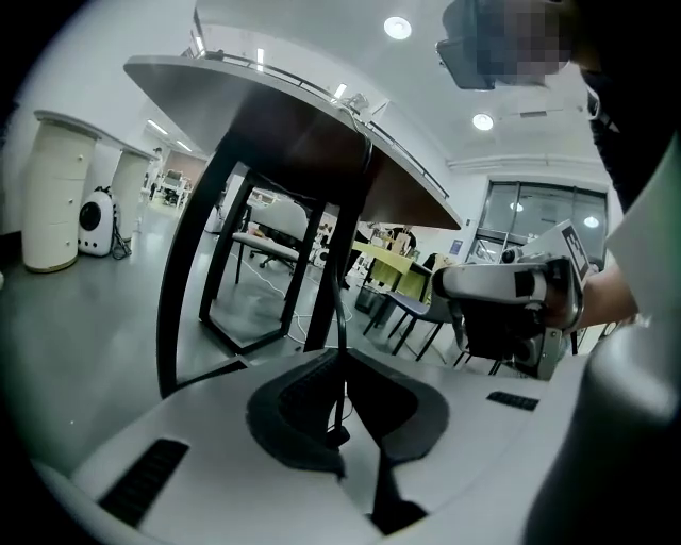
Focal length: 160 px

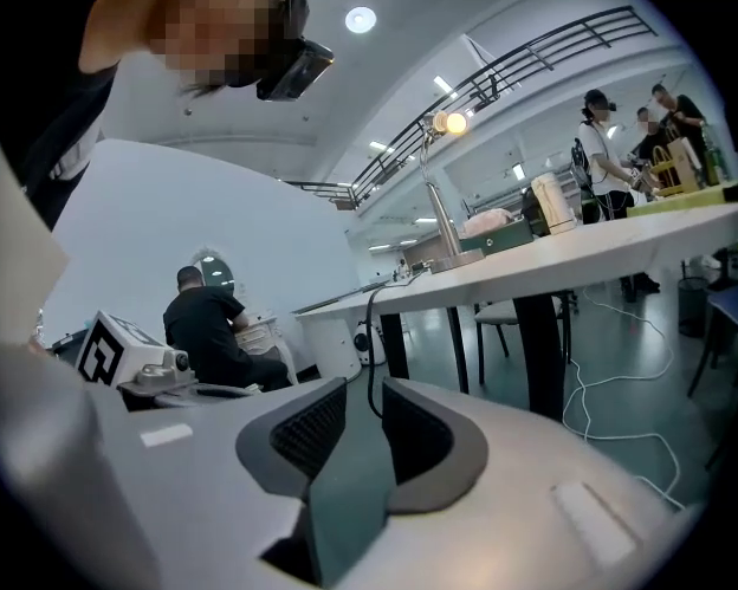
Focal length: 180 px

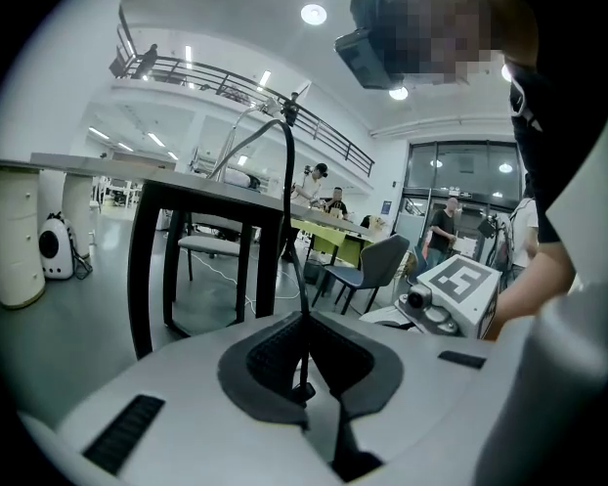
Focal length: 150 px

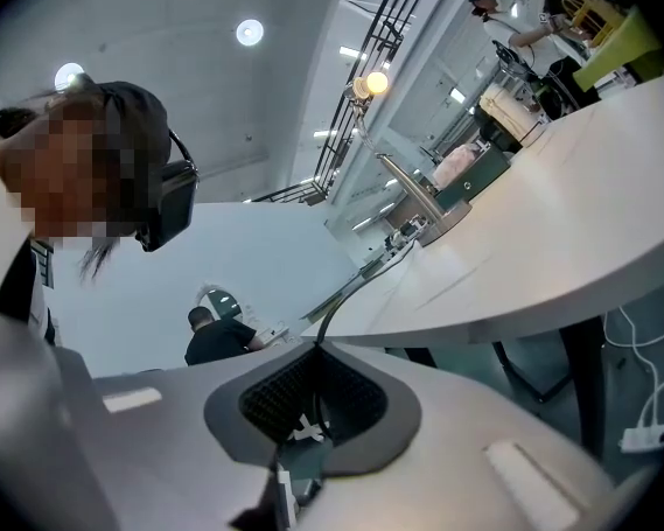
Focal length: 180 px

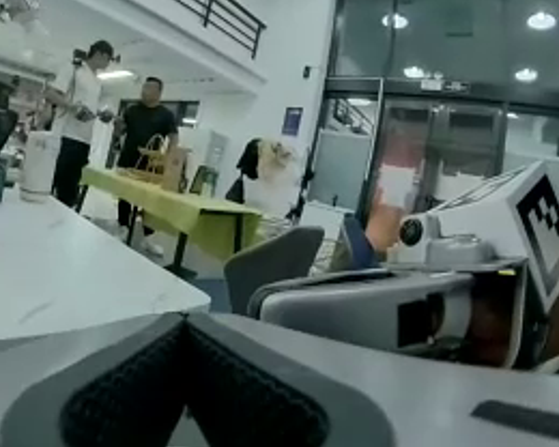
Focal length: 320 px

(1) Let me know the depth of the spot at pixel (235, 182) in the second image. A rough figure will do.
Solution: 1564 mm
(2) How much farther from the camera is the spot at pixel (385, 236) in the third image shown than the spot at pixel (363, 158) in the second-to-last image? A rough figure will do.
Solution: 980 mm
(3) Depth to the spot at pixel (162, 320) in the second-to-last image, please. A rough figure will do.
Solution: 1308 mm
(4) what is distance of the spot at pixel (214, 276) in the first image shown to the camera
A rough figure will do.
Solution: 587 mm
